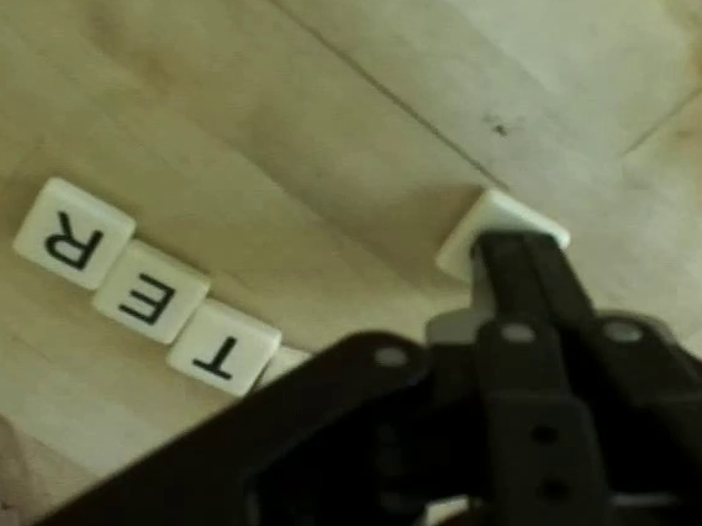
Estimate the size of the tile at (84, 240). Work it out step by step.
Actual size ≈ 1.9 cm
Edge pixels: (30, 211), (117, 258)
Apparent size = √((117 - 30)² + (258 - 211)²) = 99 px
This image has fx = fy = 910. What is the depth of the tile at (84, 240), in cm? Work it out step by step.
Depth = focal length · actual size / apparent size = 910 · 1.9 / 99 = 17.5 cm
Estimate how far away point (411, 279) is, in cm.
18.0
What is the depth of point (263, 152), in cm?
16.7
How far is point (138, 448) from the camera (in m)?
0.21
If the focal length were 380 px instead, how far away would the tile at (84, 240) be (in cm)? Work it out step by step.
Depth = focal length · actual size / apparent size = 380 · 1.9 / 99 = 7.3 cm
